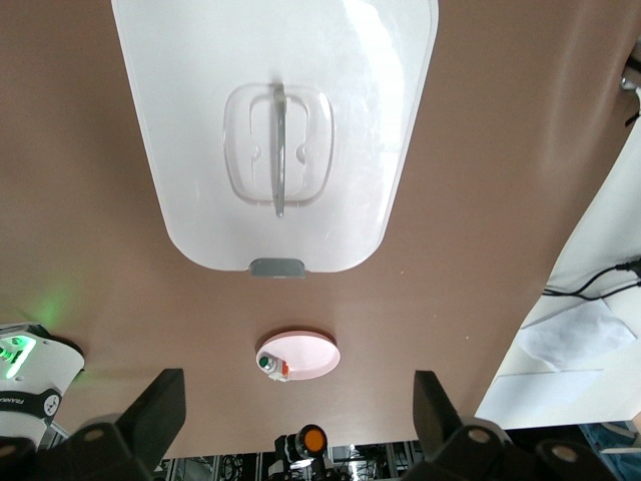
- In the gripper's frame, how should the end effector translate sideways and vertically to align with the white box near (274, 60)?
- Left: 1.1 inches and up: 7.5 inches
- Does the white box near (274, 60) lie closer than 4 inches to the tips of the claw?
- No
